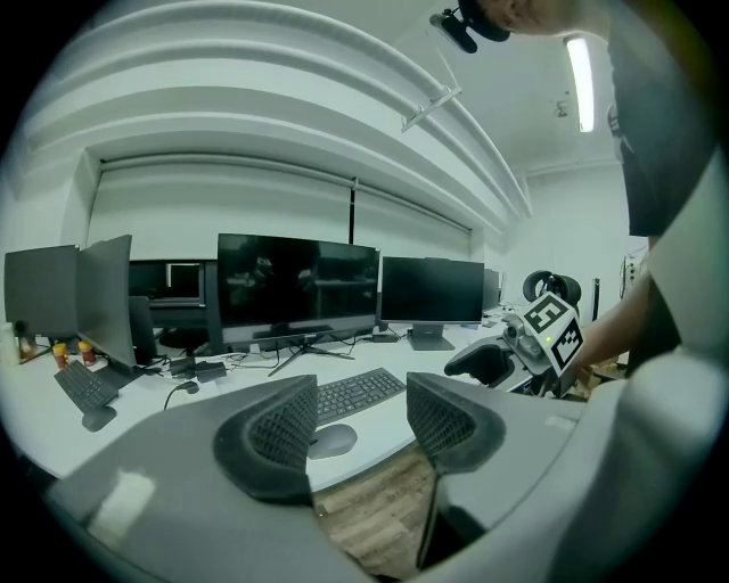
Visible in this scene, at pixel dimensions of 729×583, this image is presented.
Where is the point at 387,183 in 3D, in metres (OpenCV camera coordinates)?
(0.179, -0.803, 1.169)

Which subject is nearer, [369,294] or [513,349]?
[513,349]

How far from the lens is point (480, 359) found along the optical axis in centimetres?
24.3

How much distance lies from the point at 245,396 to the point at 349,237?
1.174 m

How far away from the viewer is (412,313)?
32.21 inches

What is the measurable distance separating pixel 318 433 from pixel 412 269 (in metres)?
0.733

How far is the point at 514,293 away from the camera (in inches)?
87.62

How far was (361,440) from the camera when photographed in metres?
0.294

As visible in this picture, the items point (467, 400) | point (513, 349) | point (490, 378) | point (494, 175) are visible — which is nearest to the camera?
point (467, 400)

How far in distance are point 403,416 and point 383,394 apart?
0.285ft

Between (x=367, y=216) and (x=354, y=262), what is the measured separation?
26.87 inches

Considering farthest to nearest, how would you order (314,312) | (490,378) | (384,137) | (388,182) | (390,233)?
(390,233)
(388,182)
(384,137)
(314,312)
(490,378)

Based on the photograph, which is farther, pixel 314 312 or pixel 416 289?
pixel 416 289

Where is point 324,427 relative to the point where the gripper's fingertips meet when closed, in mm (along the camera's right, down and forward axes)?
(-92, 236, 191)

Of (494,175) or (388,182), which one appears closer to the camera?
(388,182)

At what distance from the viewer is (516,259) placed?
2.217 meters

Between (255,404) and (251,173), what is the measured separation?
1208 mm

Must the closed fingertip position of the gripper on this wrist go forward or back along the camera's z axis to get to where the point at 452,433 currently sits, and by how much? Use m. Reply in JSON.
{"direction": "back", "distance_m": 0.053}

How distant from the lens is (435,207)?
151.0 centimetres

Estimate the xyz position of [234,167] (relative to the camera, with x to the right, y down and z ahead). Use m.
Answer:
(-0.757, -0.714, 0.732)

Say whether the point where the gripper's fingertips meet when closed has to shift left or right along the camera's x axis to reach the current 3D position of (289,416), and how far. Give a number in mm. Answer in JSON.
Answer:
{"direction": "left", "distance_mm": 49}

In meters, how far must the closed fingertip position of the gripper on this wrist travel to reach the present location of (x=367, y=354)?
0.656

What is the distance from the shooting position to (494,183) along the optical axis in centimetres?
125.4

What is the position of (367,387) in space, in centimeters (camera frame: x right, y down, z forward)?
(1.0, 28.7, 46.7)

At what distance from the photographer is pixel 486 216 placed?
1919mm

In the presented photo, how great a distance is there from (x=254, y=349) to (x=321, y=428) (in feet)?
1.632

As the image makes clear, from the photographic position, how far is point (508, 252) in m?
2.312
